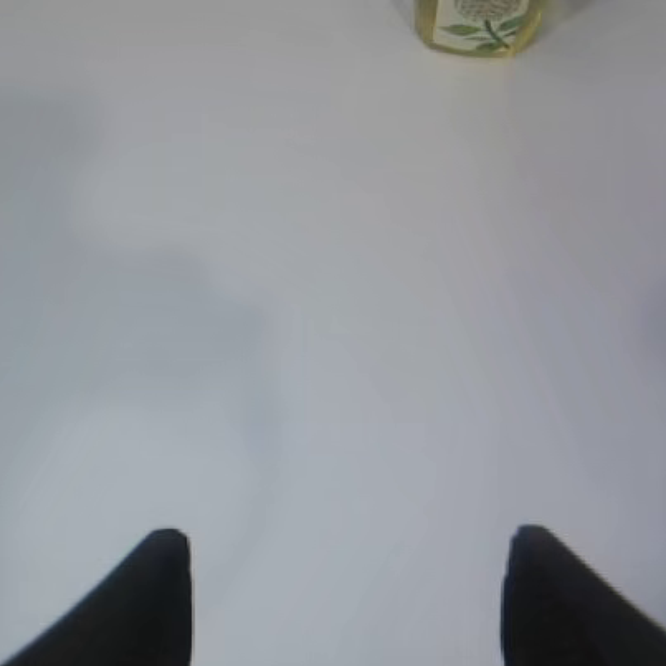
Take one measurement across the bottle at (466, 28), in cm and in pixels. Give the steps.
Physical span ≈ 5.6 cm
Edge pixels: (417, 28), (536, 28)
Apparent span = 536 - 417 = 119 px
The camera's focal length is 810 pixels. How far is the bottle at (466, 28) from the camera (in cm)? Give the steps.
Distance from the camera = focal length × physical span / apparent span = 810 × 5.6 / 119 = 38.1 cm
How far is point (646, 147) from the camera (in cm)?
39.6
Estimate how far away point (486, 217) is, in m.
0.396
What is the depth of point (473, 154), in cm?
39.9
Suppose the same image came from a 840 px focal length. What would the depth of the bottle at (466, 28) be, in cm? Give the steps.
Distance from the camera = focal length × physical span / apparent span = 840 × 5.6 / 119 = 39.5 cm
